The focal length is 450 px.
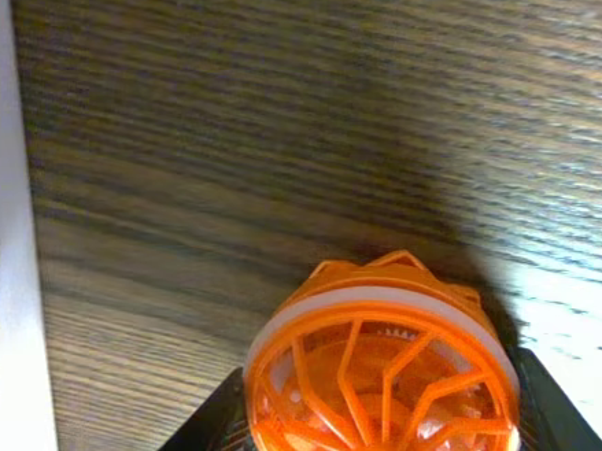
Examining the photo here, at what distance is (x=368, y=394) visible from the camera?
0.076 m

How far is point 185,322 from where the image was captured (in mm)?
110

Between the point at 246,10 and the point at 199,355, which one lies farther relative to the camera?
the point at 199,355

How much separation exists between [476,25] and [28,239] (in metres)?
0.107

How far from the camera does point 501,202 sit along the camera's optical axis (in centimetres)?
8.6

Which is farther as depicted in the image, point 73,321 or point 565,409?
point 73,321

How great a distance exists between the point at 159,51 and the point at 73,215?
4.3 cm

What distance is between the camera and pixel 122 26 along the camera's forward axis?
91 mm

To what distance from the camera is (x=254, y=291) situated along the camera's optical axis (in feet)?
0.338

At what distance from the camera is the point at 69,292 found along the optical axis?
114 millimetres

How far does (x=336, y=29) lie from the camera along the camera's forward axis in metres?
0.083

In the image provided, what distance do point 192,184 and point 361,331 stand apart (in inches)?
1.89

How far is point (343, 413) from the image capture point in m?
0.076

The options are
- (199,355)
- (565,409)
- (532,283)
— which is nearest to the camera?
(565,409)

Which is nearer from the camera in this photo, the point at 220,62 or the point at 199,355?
the point at 220,62

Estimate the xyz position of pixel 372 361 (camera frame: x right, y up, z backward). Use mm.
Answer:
(13, -24, -77)

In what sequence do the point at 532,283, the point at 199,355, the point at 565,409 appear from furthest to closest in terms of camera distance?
1. the point at 199,355
2. the point at 532,283
3. the point at 565,409

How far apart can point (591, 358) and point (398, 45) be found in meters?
0.078

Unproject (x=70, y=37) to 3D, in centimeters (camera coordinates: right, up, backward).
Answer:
(-4.6, 3.8, -9.4)

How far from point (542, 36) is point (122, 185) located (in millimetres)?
90

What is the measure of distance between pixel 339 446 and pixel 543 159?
65 mm

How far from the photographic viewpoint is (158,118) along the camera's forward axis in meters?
0.096

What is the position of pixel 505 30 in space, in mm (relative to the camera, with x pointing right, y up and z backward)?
(37, 35, -76)
